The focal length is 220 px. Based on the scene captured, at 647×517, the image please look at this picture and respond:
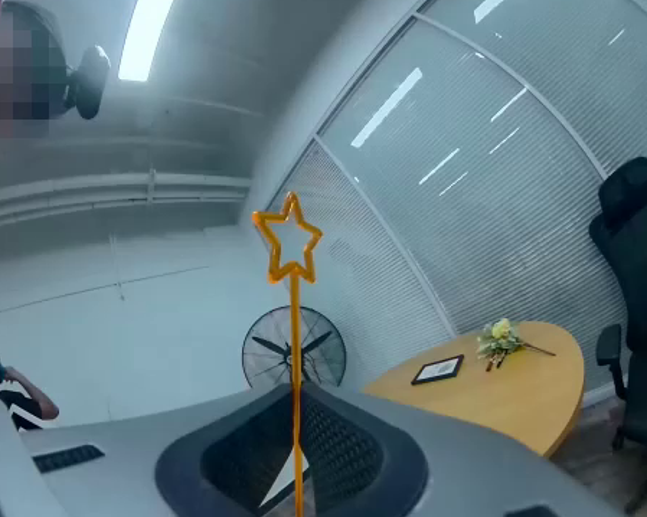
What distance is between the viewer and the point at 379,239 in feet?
4.528

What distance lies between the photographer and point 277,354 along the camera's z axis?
4.784 ft

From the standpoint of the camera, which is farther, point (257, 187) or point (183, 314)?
point (257, 187)

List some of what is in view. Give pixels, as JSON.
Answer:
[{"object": "star stick", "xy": [293, 383]}]

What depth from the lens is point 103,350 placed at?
98.9cm

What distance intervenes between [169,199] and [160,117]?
3.212 ft

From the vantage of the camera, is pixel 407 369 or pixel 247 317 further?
pixel 247 317

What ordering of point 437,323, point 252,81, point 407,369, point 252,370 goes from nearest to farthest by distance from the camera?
point 407,369, point 437,323, point 252,370, point 252,81

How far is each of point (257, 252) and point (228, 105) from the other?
1403 millimetres

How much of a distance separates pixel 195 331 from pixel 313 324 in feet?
3.117

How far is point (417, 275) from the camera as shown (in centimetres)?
124.2

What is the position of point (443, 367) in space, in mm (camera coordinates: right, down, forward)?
(508, 442, 794)

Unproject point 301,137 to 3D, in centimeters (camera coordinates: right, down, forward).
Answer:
(-15.4, -96.8, 162.5)

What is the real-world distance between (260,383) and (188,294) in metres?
0.960

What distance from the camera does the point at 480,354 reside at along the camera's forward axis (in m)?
0.690

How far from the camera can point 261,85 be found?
1730mm

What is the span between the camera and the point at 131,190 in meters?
1.331

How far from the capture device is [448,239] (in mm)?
1115
